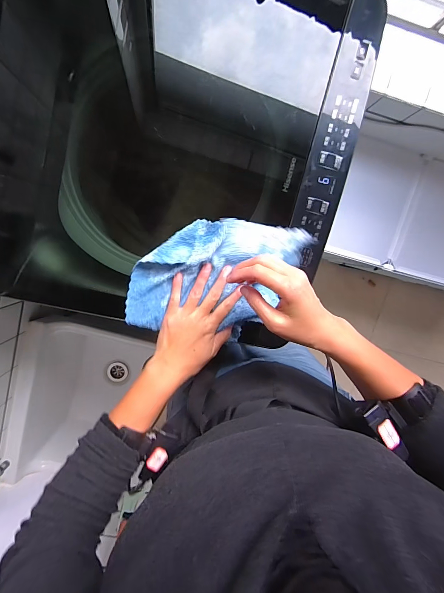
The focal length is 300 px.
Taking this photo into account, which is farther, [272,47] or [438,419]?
[272,47]

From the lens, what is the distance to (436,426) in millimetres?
328

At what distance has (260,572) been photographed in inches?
7.26

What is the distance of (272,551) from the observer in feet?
0.627

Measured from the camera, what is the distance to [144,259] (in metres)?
0.417

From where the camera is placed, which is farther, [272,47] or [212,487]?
[272,47]

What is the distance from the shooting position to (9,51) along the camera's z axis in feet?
1.870

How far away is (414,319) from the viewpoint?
4.736ft

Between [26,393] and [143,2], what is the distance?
1152mm

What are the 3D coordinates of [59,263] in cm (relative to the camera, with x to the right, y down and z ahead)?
(-26.3, -5.3, 47.6)

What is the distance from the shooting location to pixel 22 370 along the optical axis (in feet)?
2.793

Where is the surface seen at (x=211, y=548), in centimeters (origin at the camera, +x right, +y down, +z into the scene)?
(-0.7, 16.3, 19.8)

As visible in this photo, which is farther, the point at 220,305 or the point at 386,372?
the point at 220,305

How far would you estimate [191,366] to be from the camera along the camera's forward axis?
17.10 inches

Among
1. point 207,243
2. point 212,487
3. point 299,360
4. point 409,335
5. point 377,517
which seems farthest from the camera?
point 409,335

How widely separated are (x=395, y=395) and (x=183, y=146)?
1701mm

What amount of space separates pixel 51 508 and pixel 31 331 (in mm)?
621

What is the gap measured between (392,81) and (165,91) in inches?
46.49

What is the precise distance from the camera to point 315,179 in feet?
1.459

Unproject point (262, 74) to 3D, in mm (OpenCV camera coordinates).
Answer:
(183, -1013, 1328)

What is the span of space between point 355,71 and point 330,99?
0.162ft

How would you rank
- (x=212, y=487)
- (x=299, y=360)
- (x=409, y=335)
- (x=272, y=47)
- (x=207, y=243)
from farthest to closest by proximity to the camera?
(x=409, y=335), (x=272, y=47), (x=299, y=360), (x=207, y=243), (x=212, y=487)

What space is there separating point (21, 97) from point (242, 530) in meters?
0.884
